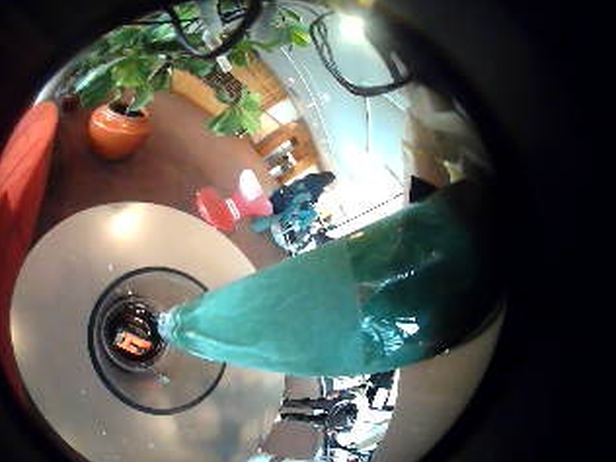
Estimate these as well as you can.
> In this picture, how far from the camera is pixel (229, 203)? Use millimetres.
about 1264 mm
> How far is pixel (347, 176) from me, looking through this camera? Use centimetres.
about 547.2 cm
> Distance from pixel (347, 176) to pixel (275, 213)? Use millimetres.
about 4001 mm
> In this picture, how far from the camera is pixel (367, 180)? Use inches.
about 178.4 in
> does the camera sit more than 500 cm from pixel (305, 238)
no
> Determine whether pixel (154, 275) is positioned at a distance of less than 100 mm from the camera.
no
